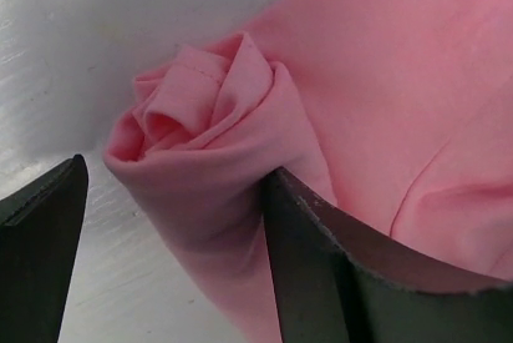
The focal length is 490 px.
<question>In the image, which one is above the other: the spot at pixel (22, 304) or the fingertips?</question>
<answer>The fingertips appear above the spot at pixel (22, 304) in the image.</answer>
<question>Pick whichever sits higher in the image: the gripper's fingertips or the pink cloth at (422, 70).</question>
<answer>In the image, the pink cloth at (422, 70) appears higher than the gripper's fingertips.</answer>
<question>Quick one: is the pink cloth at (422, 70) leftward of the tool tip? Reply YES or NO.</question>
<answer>NO.</answer>
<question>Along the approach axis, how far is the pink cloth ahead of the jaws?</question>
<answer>It's 3.8 cm.</answer>
